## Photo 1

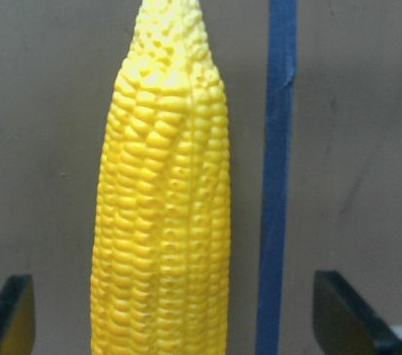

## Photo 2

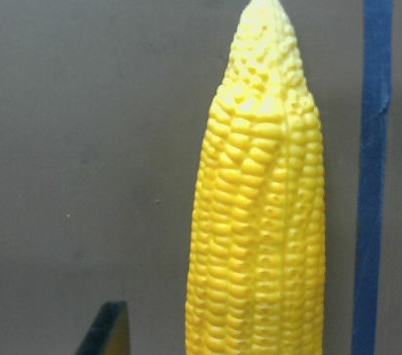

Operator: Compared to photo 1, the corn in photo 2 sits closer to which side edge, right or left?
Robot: Right.
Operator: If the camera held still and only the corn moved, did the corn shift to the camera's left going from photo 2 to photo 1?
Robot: Yes.
